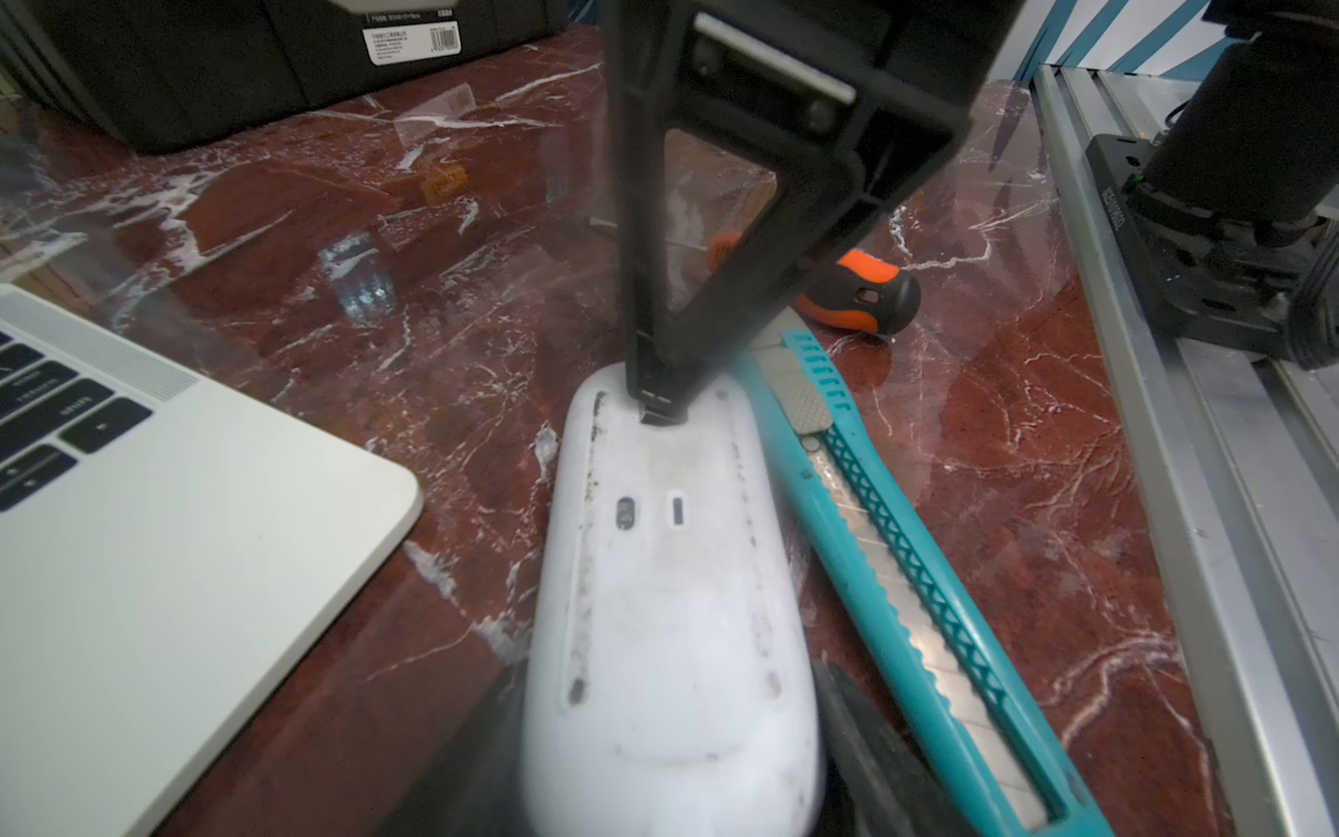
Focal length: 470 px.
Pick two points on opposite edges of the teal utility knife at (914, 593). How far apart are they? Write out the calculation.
True size ≈ 2.7 cm
Opposite edges: (858, 628), (952, 571)
Size in pixels = √((952 - 858)² + (628 - 571)²) = 110 px
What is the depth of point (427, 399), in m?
0.159
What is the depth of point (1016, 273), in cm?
21.6
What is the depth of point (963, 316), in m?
0.194
